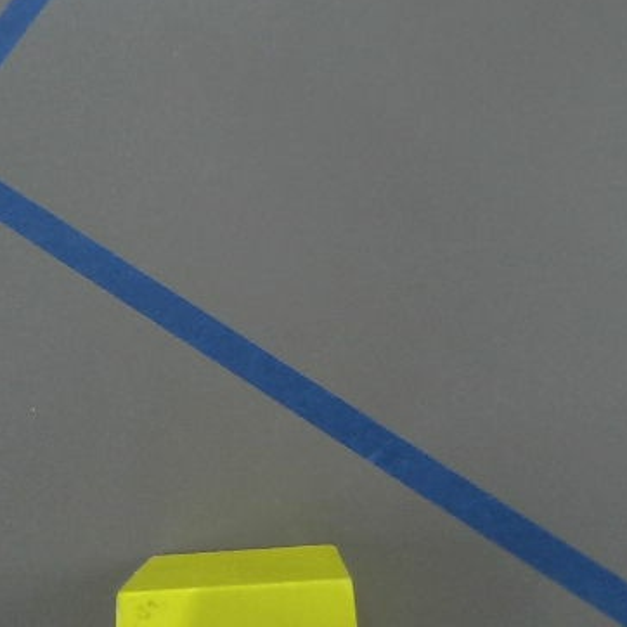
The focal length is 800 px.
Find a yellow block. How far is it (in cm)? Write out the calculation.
Location: (291, 584)
Opposite edges: (125, 586), (352, 586)
Apparent size = 352 − 125 = 227 px
Real size ≈ 4.8 cm
Distance from the camera = focal length × real size / apparent size = 800 × 4.8 / 227 = 16.9 cm
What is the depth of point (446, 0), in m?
0.246
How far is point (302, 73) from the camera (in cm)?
24.3
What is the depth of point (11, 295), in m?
0.230
